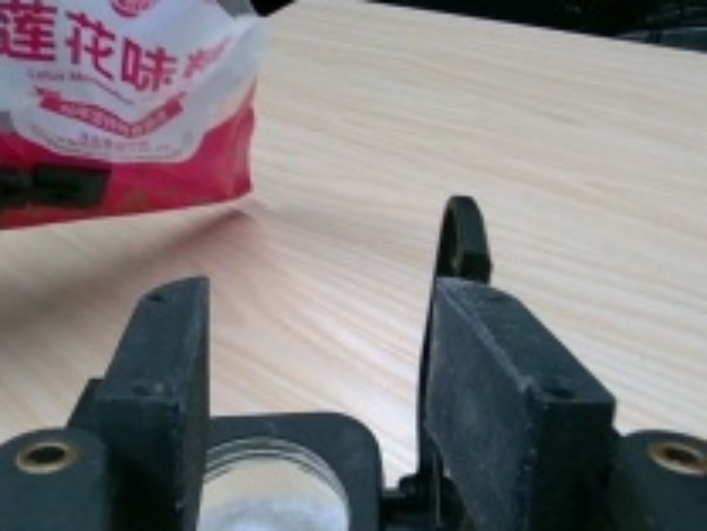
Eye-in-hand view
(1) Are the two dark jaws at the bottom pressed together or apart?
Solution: They are apart.
(2) From where this photo was taken, how far away is the bag at [93, 38]? Tell me briefly.
Solution: It's 30.8 centimeters away.
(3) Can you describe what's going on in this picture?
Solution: A pair of black gripper jaws reaches in from the bottom over a pale wood-grain surface. At the upper left is a pink and white package with Chinese characters on it, and a round, pale shape in a dark frame sits low between the jaws. The background along the top edge is dark.
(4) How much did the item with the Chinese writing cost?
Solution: The photo can't tell me that.
